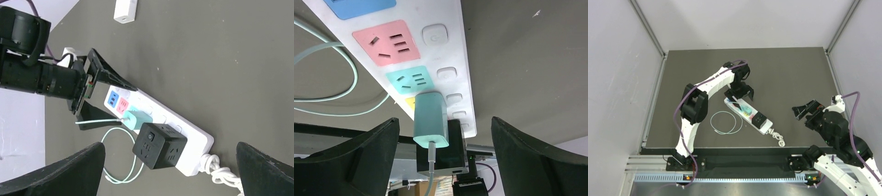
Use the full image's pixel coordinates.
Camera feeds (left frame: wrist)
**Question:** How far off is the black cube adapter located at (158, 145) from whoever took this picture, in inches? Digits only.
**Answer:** 14

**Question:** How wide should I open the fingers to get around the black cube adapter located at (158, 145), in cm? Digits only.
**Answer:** 8

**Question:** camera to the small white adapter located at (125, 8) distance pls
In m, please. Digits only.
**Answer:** 0.54

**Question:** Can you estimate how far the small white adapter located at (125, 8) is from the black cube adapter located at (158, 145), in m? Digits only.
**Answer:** 0.38

